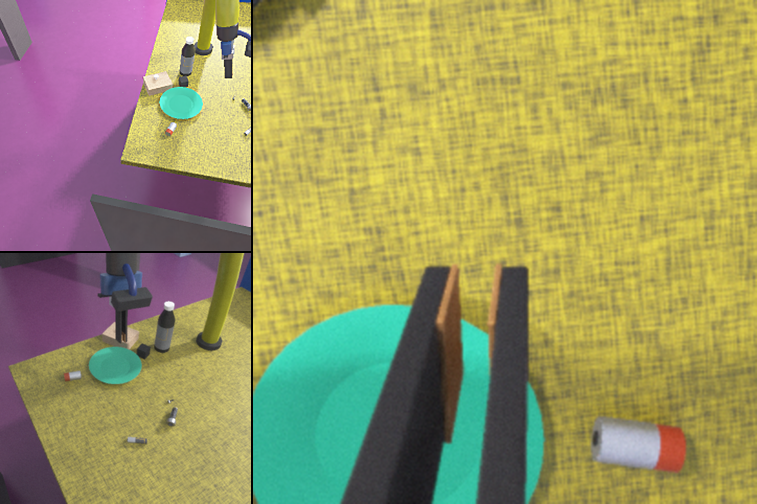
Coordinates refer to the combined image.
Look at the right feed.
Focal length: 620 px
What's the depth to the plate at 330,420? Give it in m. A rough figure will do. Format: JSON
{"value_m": 0.37}
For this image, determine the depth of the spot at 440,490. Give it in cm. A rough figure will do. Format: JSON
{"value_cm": 38}
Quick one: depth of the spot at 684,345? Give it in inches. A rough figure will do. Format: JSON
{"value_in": 15}
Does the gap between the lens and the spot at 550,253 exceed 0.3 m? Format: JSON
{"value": true}
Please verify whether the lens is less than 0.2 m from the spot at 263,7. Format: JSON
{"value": false}
